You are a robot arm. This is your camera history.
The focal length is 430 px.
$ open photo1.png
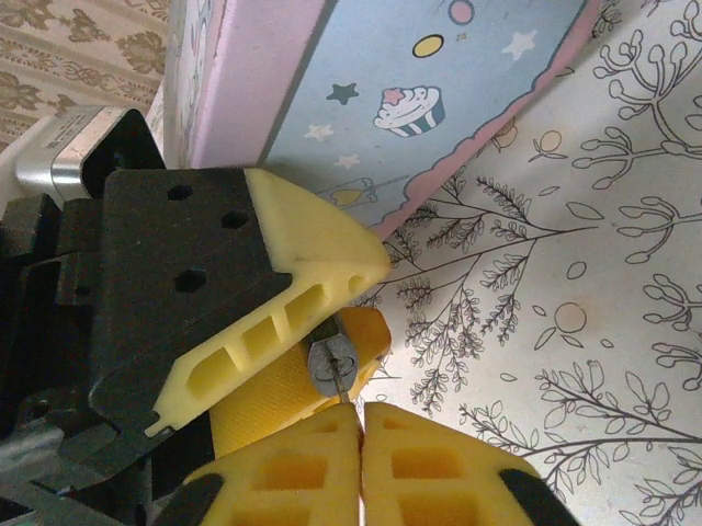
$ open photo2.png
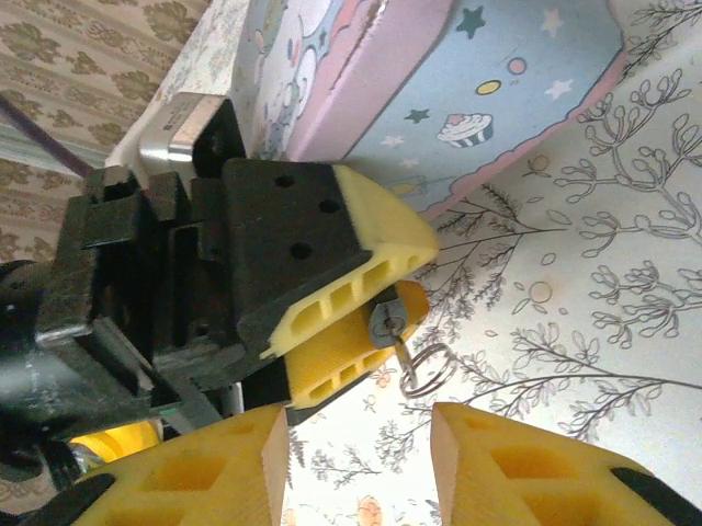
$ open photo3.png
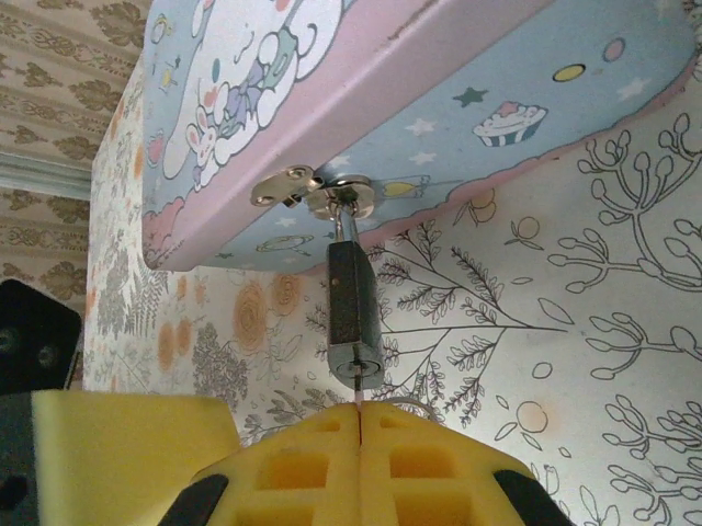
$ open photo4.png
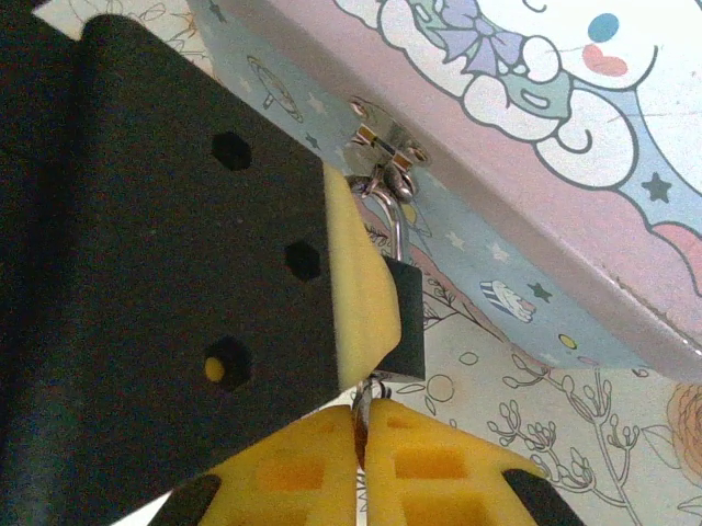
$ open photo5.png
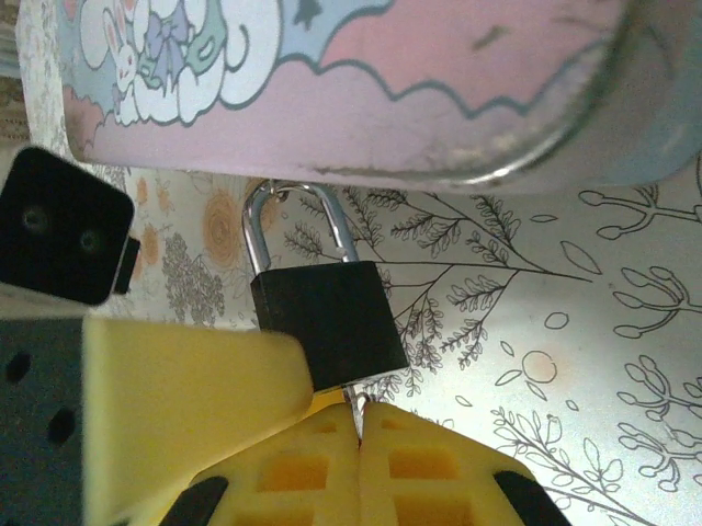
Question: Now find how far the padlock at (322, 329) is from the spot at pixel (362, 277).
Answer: Approximately 15 mm.

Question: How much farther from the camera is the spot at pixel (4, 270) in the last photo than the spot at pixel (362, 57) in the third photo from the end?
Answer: 39 mm.

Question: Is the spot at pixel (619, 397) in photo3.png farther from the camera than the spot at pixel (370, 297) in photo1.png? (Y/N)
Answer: N.

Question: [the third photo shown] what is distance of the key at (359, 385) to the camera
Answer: Approximately 101 mm.

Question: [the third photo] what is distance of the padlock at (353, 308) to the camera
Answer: Approximately 96 mm.

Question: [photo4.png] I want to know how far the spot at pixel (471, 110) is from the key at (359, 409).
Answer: Approximately 65 mm.

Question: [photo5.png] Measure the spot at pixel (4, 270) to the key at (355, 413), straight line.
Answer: Approximately 106 mm.

